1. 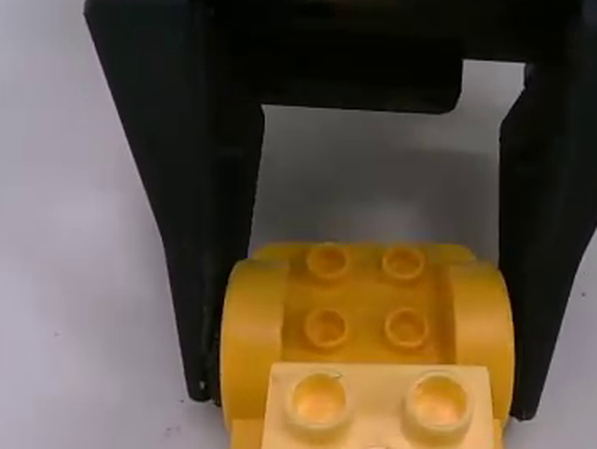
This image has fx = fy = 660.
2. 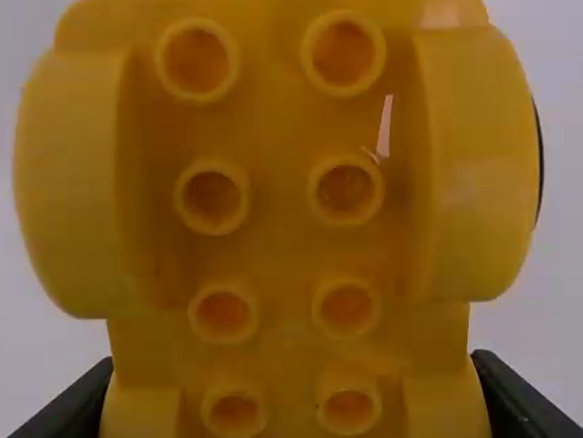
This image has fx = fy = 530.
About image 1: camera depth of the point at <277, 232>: 178 mm
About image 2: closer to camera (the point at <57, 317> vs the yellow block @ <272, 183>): The yellow block @ <272, 183>
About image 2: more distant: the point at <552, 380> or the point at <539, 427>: The point at <552, 380>
